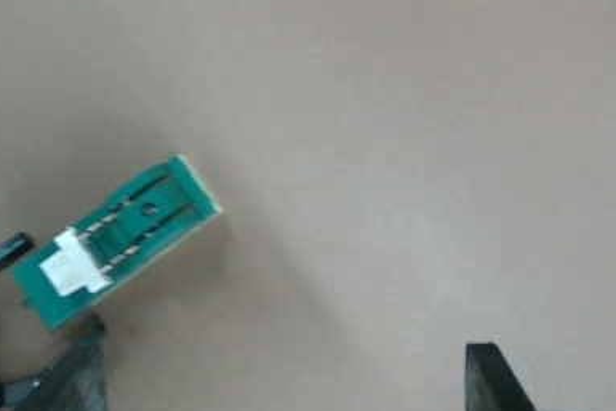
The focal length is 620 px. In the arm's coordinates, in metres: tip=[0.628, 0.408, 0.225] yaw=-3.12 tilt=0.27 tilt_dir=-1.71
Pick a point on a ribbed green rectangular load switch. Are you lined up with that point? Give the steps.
Ribbed green rectangular load switch: pixel (164, 203)
Going straight down, the gripper lands at: (290, 289)
Offset right in the image ≈ -0.072 m
Offset up in the image ≈ 0.054 m
Image right, in the arm's axes = (cos(yaw), sin(yaw)) = (cos(-3.12), sin(-3.12)) = (-1.000, -0.022)
Image up, in the arm's axes = (-sin(yaw), cos(yaw)) = (0.022, -1.000)
Move = offset right × image right + offset up × image up = -0.072 × (-1.000, -0.022) + 0.054 × (0.022, -1.000) = (0.073, -0.052) m
Target = tip + move = (0.628, 0.408) + (0.073, -0.052) = (0.701, 0.356) m
Distance to move = √(0.073² + (-0.052)²) = 0.090 m
Lined up (within 0.02 m)? 0.090 ≥ 0.02, so no
